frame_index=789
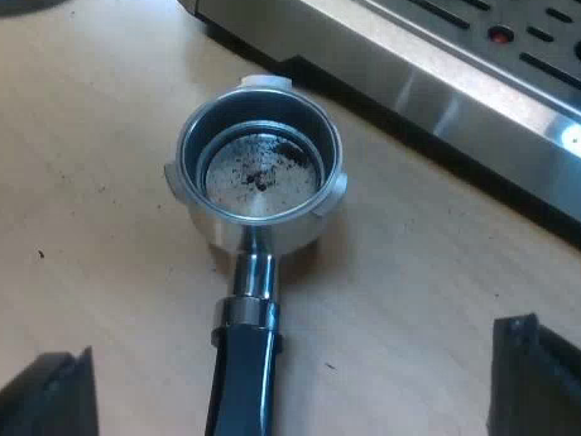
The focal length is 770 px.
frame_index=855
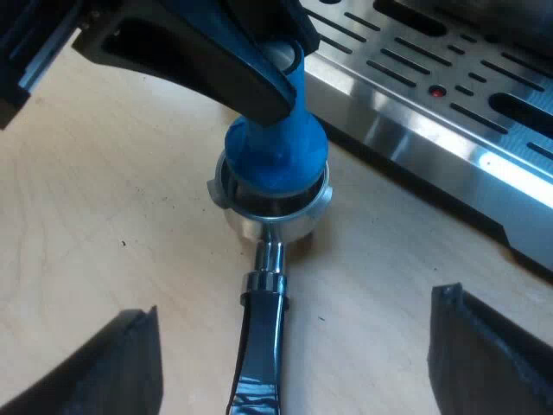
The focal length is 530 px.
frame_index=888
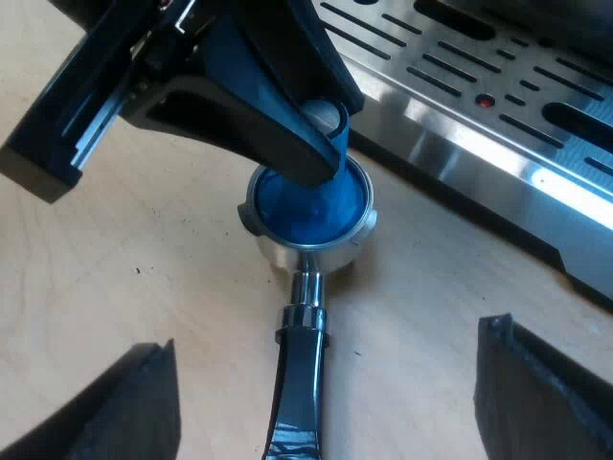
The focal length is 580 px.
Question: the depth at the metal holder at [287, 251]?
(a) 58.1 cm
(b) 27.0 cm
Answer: b

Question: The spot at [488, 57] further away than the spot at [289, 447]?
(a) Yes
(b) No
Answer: a

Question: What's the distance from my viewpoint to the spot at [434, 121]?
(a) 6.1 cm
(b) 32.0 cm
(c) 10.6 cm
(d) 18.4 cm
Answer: b

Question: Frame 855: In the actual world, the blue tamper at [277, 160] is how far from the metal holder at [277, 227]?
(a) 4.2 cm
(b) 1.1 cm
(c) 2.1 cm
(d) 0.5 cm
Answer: a

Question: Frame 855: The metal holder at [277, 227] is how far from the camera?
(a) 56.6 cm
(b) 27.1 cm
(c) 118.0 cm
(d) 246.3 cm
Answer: b

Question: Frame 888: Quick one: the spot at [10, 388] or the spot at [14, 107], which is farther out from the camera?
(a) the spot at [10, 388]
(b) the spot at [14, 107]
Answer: b

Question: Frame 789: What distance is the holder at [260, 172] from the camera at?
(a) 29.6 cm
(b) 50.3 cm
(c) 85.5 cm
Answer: a

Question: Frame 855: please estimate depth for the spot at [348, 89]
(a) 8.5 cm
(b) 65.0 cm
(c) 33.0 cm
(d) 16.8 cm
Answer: c

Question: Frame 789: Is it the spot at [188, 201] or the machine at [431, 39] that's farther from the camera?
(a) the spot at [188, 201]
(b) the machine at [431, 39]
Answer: b

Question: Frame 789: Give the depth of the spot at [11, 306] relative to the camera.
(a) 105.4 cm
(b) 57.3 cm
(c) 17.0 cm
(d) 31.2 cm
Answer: d

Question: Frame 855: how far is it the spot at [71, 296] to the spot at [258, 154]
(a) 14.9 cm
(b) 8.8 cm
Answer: a

